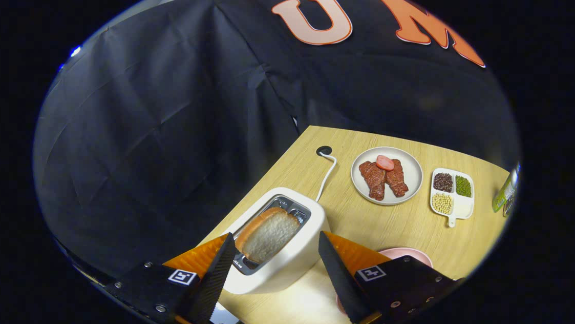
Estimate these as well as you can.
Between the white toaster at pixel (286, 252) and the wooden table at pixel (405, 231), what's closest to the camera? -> The white toaster
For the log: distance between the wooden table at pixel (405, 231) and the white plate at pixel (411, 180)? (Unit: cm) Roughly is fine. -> About 16cm
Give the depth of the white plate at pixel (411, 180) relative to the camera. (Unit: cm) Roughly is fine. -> About 36cm
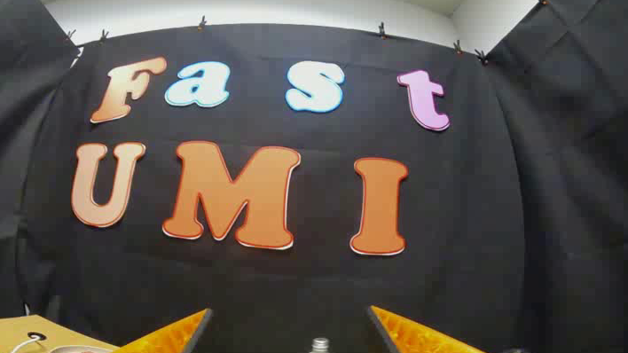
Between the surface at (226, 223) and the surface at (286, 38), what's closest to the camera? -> The surface at (226, 223)
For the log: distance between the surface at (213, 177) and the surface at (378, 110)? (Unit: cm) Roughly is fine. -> About 58cm
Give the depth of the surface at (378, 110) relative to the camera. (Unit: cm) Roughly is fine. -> About 94cm
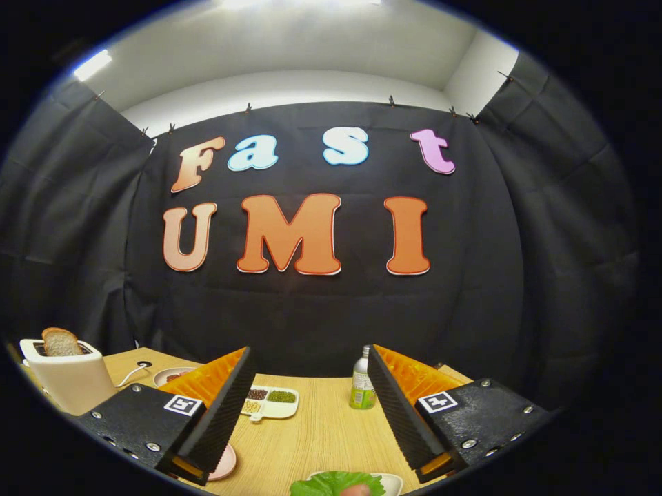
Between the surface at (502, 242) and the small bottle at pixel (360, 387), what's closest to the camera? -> The small bottle at pixel (360, 387)
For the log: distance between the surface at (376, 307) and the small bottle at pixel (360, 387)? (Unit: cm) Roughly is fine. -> About 35cm
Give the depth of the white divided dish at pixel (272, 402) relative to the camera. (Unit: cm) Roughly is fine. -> About 39cm
